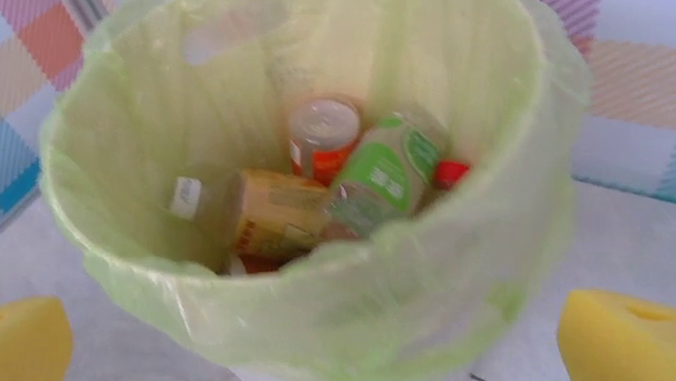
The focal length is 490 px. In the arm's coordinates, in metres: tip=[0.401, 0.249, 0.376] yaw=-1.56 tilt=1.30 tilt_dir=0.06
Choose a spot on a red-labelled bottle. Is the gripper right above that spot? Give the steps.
Red-labelled bottle: pixel (324, 132)
Going straight down, the gripper lands: below the picture
Offset right in the picture ≈ -0.018 m
Offset up in the picture ≈ 0.249 m
Picture right, in the arm's axes = (cos(yaw), sin(yaw)) = (cos(-1.56), sin(-1.56)) = (0.011, -1.000)
Picture up, in the arm's axes = (-sin(yaw), cos(yaw)) = (1.000, 0.011)
Move = offset right × picture right + offset up × picture up = -0.018 × (0.011, -1.000) + 0.249 × (1.000, 0.011) = (0.249, 0.021) m
Goal = tip + move = (0.401, 0.249) + (0.249, 0.021) = (0.650, 0.270) m
Distance to move = √(0.249² + 0.021²) = 0.250 m
Lined up (within 0.02 m)? 0.250 ≥ 0.02, so no
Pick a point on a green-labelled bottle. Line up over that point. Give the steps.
Green-labelled bottle: pixel (384, 169)
Going straight down, the gripper lands: below the picture
Offset right in the picture ≈ 0.023 m
Offset up in the picture ≈ 0.192 m
Picture right, in the arm's axes = (cos(yaw), sin(yaw)) = (cos(-1.56), sin(-1.56)) = (0.011, -1.000)
Picture up, in the arm's axes = (-sin(yaw), cos(yaw)) = (1.000, 0.011)
Move = offset right × picture right + offset up × picture up = 0.023 × (0.011, -1.000) + 0.192 × (1.000, 0.011) = (0.192, -0.021) m
Goal = tip + move = (0.401, 0.249) + (0.192, -0.021) = (0.593, 0.228) m
Distance to move = √(0.192² + (-0.021)²) = 0.193 m
Lined up already (within 0.02 m)? 0.193 ≥ 0.02, so no
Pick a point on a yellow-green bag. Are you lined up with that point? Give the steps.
Yellow-green bag: pixel (322, 318)
Going straight down, the gripper lands: below the picture
Offset right in the picture ≈ -0.011 m
Offset up in the picture ≈ 0.041 m
Picture right, in the arm's axes = (cos(yaw), sin(yaw)) = (cos(-1.56), sin(-1.56)) = (0.011, -1.000)
Picture up, in the arm's axes = (-sin(yaw), cos(yaw)) = (1.000, 0.011)
Move = offset right × picture right + offset up × picture up = -0.011 × (0.011, -1.000) + 0.041 × (1.000, 0.011) = (0.041, 0.011) m
Goal = tip + move = (0.401, 0.249) + (0.041, 0.011) = (0.442, 0.260) m
Distance to move = √(0.041² + 0.011²) = 0.042 m
Lined up (within 0.02 m)? 0.042 ≥ 0.02, so no
